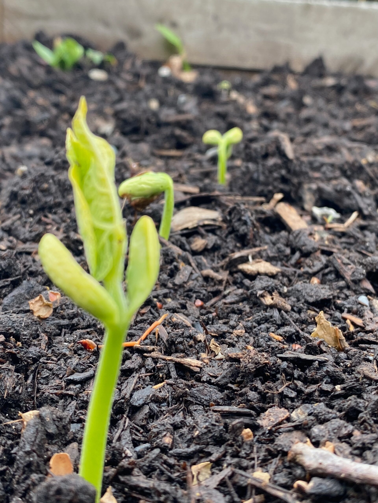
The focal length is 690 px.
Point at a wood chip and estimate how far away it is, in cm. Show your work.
Pixel: (180, 360)
Edge pixels: (144, 354), (202, 366)
Apparent size = √((202 - 144)² + (366 - 354)²) = 59 px
Physical size ≈ 1.8 cm
Distance = focal length × physical size / apparent size = 690 × 1.8 / 59 = 21.1 cm
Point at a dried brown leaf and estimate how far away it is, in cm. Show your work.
Pixel: (194, 217)
Edge pixels: (172, 221), (220, 214)
Apparent size = √((220 - 172)² + (221 - 214)²) = 49 px
Physical size ≈ 1.9 cm
Distance = focal length × physical size / apparent size = 690 × 1.9 / 49 = 26.8 cm
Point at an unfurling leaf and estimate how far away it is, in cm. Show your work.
Pixel: (95, 197)
Edge pixels: (80, 98), (109, 274)
Apparent size = √((109 - 80)² + (274 - 98)²) = 178 px
Physical size ≈ 4.1 cm
Distance = focal length × physical size / apparent size = 690 × 4.1 / 178 = 15.9 cm
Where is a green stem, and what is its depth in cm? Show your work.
Pixel: (167, 209)
Edge pixels: (164, 238), (170, 176)
Apparent size = √((170 - 164)² + (238 - 176)²) = 62 px
Physical size ≈ 2.2 cm
Distance = focal length × physical size / apparent size = 690 × 2.2 / 62 = 24.5 cm
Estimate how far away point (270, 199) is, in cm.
29.3
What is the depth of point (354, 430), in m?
0.182
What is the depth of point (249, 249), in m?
0.258
